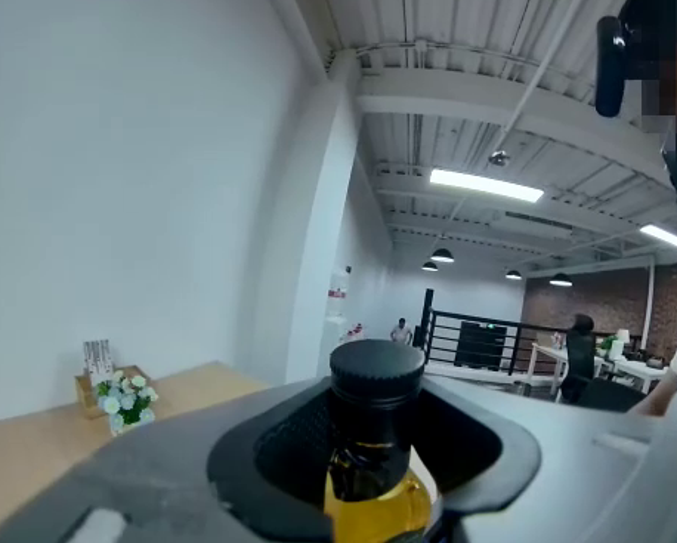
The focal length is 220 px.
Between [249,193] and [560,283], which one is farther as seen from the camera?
[560,283]

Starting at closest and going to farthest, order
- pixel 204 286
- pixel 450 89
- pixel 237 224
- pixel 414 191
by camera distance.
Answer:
1. pixel 204 286
2. pixel 237 224
3. pixel 450 89
4. pixel 414 191

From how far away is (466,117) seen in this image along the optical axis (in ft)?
4.37

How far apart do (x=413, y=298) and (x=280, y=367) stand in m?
3.99

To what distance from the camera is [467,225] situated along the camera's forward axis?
13.297 ft

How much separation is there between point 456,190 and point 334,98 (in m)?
2.38

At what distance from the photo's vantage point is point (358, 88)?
147.2cm

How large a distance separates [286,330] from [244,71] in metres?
1.33

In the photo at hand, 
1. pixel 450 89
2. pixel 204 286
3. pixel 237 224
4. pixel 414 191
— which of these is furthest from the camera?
pixel 414 191

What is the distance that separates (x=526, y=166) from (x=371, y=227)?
2565mm

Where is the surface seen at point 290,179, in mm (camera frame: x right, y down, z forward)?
(-300, -555, 1294)

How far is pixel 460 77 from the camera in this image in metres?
1.21

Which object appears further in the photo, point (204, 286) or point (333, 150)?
point (333, 150)

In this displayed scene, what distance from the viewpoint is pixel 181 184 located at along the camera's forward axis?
71.3cm

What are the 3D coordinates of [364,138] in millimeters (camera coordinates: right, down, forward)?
(282, -1583, 2385)

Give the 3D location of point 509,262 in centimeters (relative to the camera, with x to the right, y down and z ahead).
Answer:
(381.7, -17.1, 417.5)

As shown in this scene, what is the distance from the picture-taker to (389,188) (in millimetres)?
3174

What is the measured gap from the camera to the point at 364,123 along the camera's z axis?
7.313 ft

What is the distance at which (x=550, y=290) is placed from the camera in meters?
4.13

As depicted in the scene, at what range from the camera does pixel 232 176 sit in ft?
3.10

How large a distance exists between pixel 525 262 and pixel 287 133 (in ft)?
18.23

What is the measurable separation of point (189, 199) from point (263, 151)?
20.19 inches

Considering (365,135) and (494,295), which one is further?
(494,295)
